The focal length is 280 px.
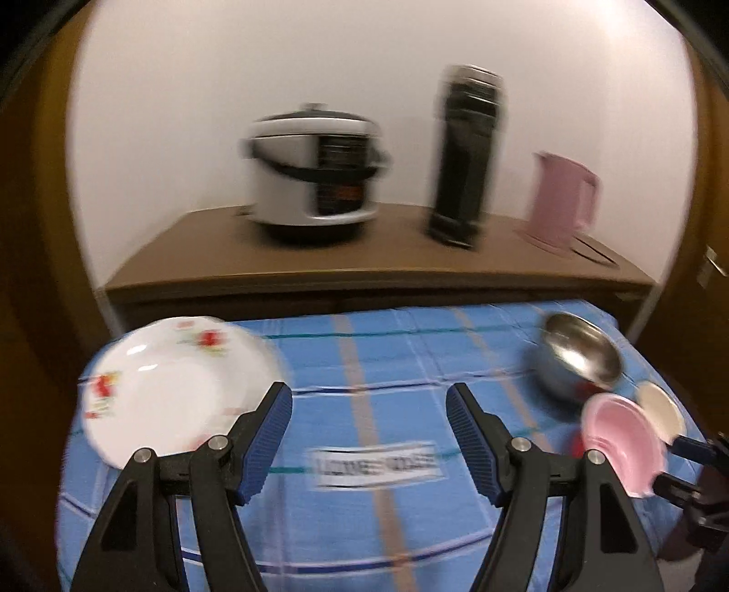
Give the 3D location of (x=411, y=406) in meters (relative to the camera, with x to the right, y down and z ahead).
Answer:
(0.040, 0.083, 0.240)

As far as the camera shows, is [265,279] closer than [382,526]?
No

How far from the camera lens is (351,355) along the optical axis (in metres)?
0.288

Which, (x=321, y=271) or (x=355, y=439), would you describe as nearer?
(x=355, y=439)

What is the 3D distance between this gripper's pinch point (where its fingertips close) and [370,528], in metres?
0.110

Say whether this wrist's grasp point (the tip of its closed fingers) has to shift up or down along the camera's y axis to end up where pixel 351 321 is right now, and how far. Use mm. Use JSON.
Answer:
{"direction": "up", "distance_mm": 25}

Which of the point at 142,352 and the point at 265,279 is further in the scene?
the point at 265,279

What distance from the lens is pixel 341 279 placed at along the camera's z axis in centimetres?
35.7

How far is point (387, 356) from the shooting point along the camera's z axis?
291 millimetres

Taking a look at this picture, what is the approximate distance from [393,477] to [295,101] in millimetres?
732

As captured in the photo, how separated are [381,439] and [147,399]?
226 mm

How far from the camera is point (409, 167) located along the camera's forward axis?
660 mm

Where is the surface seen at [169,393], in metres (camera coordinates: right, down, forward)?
(-0.191, 0.077, 0.215)

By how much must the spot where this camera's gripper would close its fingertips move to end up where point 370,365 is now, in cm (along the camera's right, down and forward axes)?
(0.4, 1.7, 14.9)

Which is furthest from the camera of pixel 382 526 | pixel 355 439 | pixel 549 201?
pixel 549 201

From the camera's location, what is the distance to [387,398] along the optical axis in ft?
0.806

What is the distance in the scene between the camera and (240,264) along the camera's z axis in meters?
0.347

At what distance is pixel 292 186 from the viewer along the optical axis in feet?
1.120

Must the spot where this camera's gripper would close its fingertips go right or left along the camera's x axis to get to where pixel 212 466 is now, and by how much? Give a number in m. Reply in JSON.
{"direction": "left", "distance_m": 0.041}

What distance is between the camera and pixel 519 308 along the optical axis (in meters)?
0.400

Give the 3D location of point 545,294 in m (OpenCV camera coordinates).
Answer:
(0.338, -0.036, 0.452)

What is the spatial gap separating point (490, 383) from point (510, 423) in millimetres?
52

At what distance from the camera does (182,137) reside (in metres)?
0.473

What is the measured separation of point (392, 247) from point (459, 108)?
10.36 inches

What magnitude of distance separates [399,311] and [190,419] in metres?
0.274

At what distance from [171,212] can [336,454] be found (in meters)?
0.633

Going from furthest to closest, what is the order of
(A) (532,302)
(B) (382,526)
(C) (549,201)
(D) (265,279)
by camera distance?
(C) (549,201)
(A) (532,302)
(D) (265,279)
(B) (382,526)
